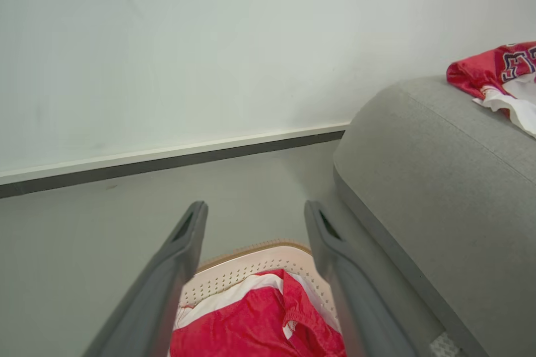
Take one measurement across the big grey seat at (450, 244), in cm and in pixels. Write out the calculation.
True size ≈ 46.7 cm
Edges: (450, 85), (450, 334)
Apparent size = 334 - 85 = 249 px
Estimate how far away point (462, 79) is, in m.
0.421
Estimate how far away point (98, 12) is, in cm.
38.1
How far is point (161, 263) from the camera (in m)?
0.073
